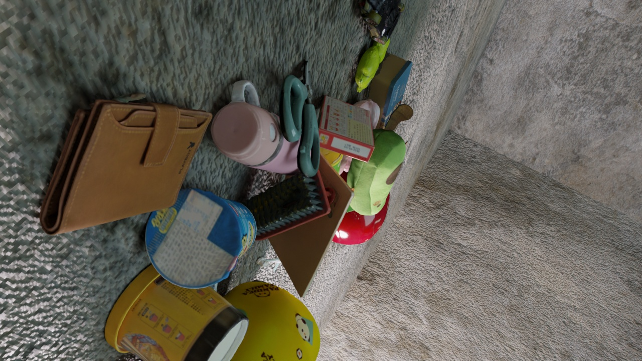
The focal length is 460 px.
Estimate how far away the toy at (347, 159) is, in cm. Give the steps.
Opposite edges: (362, 100), (347, 172)
Actual span across the view: about 14.2 cm
Apparent span = sqrt((362 - 347)^2 + (172 - 100)^2) = 74 px
Distance from the camera = focal length * actual span / apparent span = 460 * 14.2 / 74 = 88.3 cm
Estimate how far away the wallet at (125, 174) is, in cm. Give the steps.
Opposite edges: (43, 229), (211, 115)
Actual span across the view: about 16.2 cm
Apparent span = sqrt((211 - 43)^2 + (229 - 115)^2) = 203 px
Distance from the camera = focal length * actual span / apparent span = 460 * 16.2 / 203 = 36.7 cm
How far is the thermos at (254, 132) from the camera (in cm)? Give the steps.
Opposite edges: (232, 90), (297, 171)
Actual span across the view: about 12.3 cm
Apparent span = sqrt((297 - 232)^2 + (171 - 90)^2) = 104 px
Distance from the camera = focal length * actual span / apparent span = 460 * 12.3 / 104 = 54.4 cm
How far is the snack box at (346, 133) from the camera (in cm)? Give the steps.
Opposite edges: (319, 119), (373, 138)
Actual span across the view: about 8.2 cm
Apparent span = sqrt((373 - 319)^2 + (138 - 119)^2) = 57 px
Distance from the camera = focal length * actual span / apparent span = 460 * 8.2 / 57 = 66.2 cm
